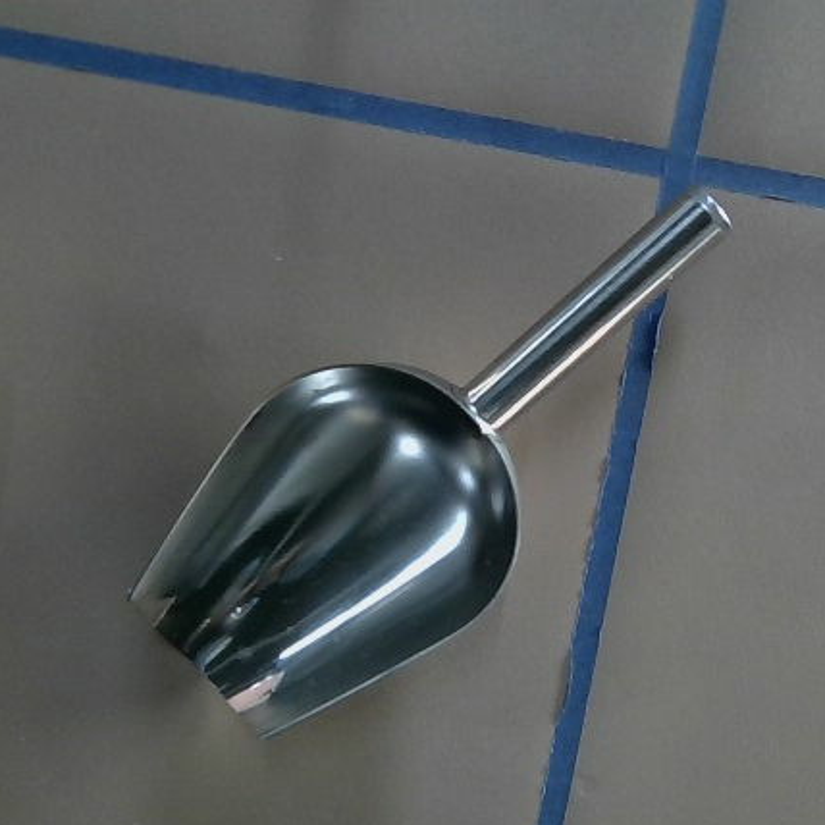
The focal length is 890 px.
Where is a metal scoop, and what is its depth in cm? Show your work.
Location: (349, 531)
Edges: (201, 668), (702, 193)
Span in the image = sqrt((702 - 201)**2 + (668 - 193)**2) = 690 px
Real span ~ 23.5 cm
Depth = focal length * real span / span in the image = 890 * 23.5 / 690 = 30.3 cm
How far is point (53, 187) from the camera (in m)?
0.315
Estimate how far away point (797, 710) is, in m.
0.335
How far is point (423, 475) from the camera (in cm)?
29.0
